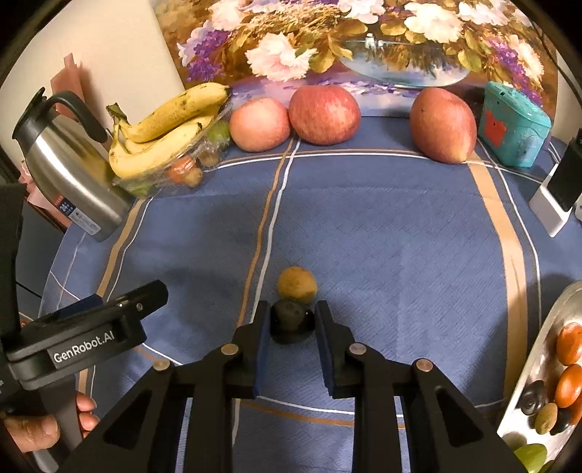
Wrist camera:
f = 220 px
What's the camera depth reading for the yellow fruit @ (297, 284)?
Answer:
13.8 centimeters
The dark fruit @ (291, 320) — depth?
Answer:
11.5 centimeters
Of the two, the spot at pixel (146, 143) and the spot at pixel (386, 262), which one is farther back?
Answer:
the spot at pixel (146, 143)
